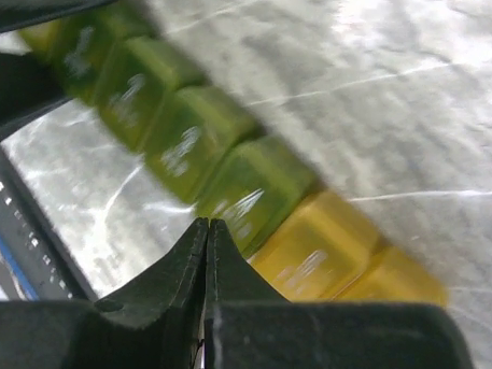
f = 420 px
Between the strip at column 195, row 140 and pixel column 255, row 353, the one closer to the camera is pixel column 255, row 353.
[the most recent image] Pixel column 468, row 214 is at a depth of 0.133 meters.
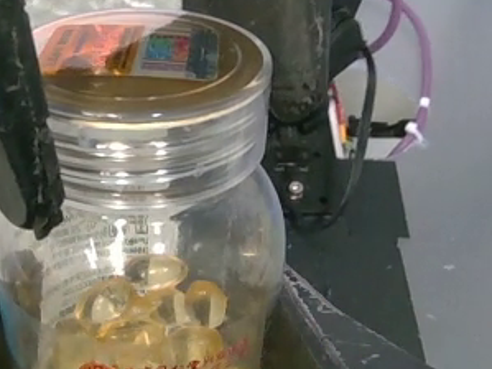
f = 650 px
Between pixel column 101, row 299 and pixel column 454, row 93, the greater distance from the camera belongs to pixel column 454, row 93.
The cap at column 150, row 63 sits 0.089 meters from the camera.
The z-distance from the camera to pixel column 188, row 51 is 0.093 meters.
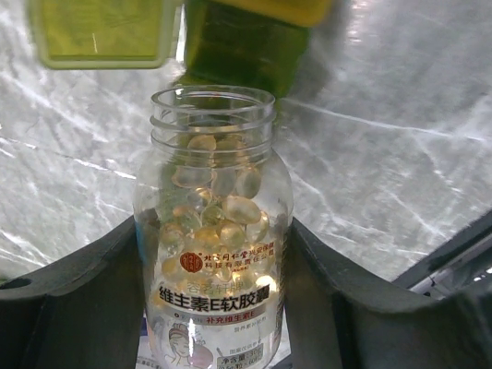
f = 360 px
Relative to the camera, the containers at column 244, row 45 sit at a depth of 0.120 meters.
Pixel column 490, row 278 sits 0.228 meters from the camera.
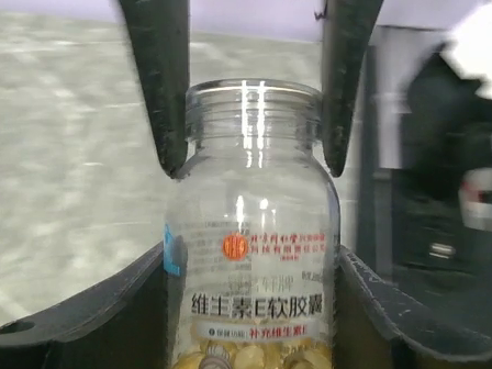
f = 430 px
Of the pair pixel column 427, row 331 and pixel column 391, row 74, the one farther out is pixel column 391, row 74.
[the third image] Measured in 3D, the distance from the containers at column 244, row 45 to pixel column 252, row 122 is 0.034 meters.
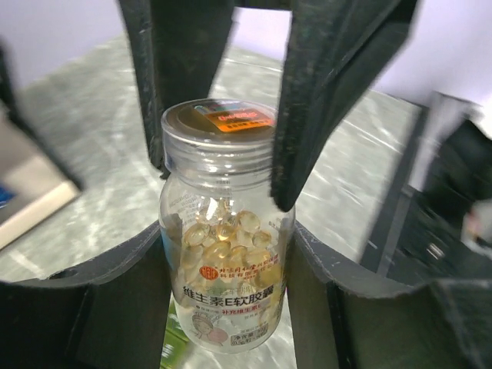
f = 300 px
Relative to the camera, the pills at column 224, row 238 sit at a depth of 0.098 meters.
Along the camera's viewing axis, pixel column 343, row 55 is 0.076 meters out.
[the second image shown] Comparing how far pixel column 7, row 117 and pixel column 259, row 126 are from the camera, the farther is pixel column 259, row 126.
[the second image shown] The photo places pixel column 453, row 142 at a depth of 0.506 meters.
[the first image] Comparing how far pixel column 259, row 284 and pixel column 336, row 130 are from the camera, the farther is pixel column 336, row 130.
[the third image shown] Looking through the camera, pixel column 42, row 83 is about 0.160 meters away.
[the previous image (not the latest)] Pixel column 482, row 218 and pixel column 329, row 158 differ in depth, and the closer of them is pixel column 329, row 158.
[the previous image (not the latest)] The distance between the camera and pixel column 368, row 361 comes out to 0.082 meters.
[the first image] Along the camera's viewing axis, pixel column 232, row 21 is 0.152 meters out.
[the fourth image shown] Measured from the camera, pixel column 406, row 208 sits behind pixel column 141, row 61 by 0.316 meters.
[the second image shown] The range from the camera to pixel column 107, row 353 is 0.097 meters.
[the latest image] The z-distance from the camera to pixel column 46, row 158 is 0.423 meters.
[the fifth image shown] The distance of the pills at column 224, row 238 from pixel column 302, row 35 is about 0.063 meters.
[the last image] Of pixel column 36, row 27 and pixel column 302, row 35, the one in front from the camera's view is pixel column 302, row 35.
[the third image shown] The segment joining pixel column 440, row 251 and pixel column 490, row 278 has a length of 0.030 meters.
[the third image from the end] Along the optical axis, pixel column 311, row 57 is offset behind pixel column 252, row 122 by 0.034 meters.
